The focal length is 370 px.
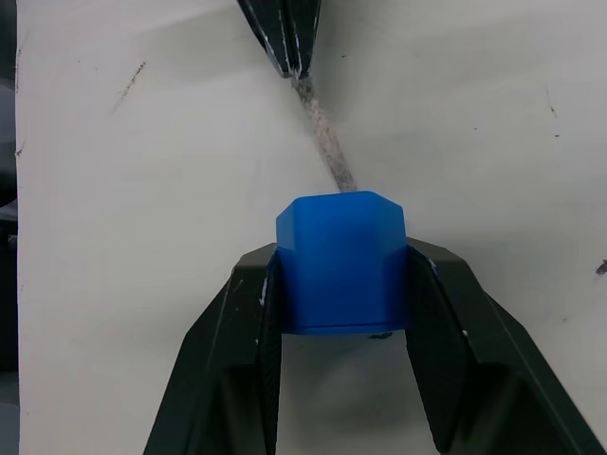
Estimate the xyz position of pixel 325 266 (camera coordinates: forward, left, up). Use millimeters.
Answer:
(76, -5, -9)

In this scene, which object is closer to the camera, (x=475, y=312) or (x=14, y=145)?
(x=475, y=312)

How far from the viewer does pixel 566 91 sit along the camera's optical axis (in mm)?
112

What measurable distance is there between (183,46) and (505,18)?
0.361 feet

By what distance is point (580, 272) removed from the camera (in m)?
0.097

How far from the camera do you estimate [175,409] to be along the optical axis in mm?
55

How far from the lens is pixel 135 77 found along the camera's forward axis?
0.427 ft

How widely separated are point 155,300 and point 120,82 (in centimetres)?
7.9

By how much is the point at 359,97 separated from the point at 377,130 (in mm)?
13

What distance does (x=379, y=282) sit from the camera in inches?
2.92

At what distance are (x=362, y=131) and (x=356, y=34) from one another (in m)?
0.037

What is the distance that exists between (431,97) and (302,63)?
4.8cm

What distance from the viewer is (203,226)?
4.38 inches

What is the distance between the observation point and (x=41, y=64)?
0.446ft

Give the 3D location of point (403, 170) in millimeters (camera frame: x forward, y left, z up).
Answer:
(109, -29, 16)

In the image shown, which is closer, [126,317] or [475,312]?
[475,312]

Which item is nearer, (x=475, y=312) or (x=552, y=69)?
(x=475, y=312)

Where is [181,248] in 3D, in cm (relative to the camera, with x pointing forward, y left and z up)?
(11.0, 3.6, -0.7)

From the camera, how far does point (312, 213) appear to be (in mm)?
79

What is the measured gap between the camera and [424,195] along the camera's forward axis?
0.349ft

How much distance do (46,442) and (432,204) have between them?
12.3 centimetres
